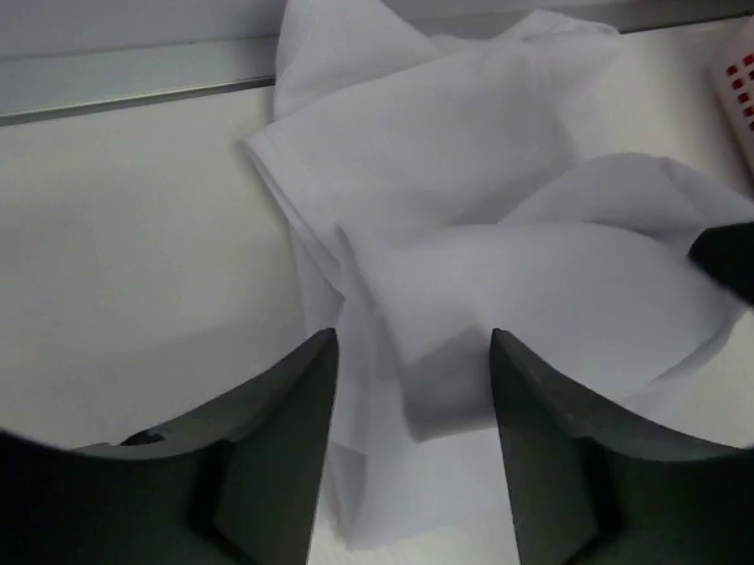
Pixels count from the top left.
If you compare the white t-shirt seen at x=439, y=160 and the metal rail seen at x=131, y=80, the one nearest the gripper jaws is the white t-shirt.
